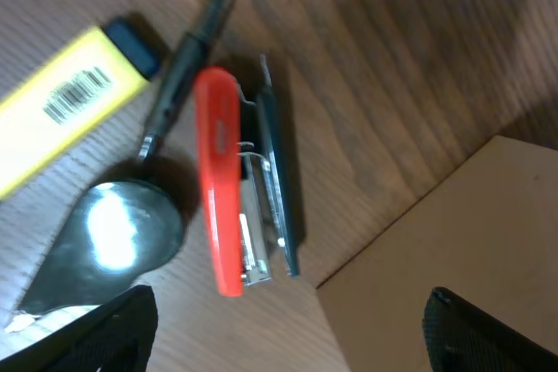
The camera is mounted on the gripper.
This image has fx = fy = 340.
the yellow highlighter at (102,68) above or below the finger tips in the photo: Above.
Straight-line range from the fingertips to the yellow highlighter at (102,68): 10 centimetres.
